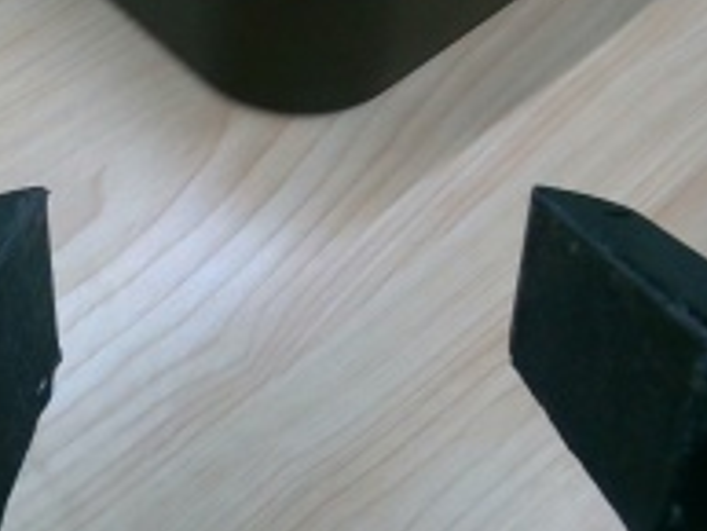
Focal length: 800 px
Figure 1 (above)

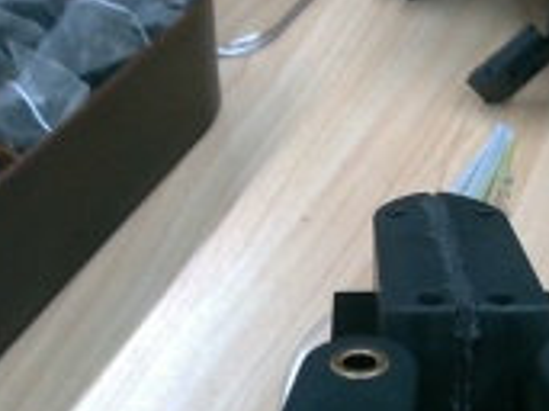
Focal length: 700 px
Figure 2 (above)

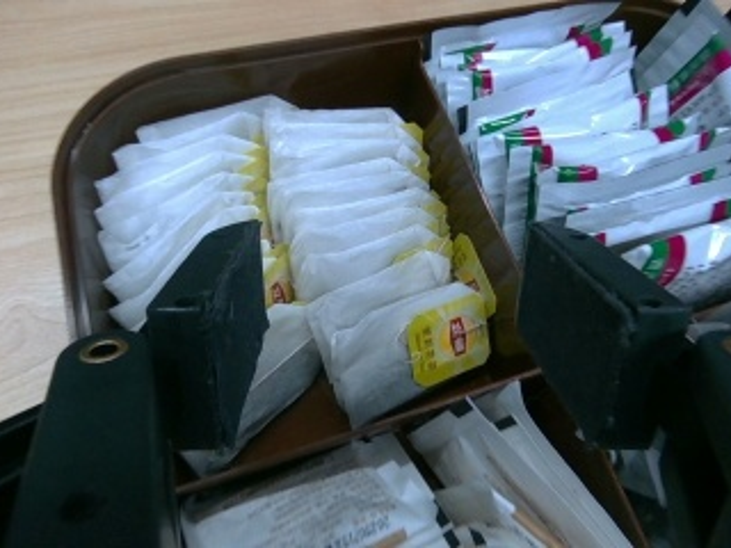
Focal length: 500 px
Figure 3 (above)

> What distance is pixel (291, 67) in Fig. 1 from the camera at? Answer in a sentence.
The camera is 23.6 cm from pixel (291, 67) in Fig. 1.
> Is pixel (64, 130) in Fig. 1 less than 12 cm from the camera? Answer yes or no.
no
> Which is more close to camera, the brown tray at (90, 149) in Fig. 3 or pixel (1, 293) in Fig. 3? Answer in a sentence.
The brown tray at (90, 149) in Fig. 3 is the nearer one.
